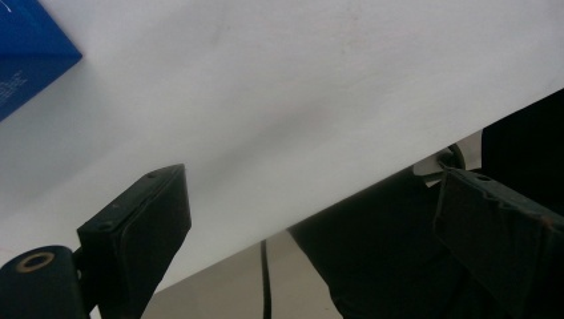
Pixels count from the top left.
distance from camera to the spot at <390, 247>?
approximately 29.9 centimetres
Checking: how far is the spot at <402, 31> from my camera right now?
approximately 14.8 centimetres
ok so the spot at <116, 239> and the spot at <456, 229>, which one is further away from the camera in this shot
the spot at <456, 229>
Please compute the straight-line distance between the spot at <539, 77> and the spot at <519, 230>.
approximately 14.5 centimetres
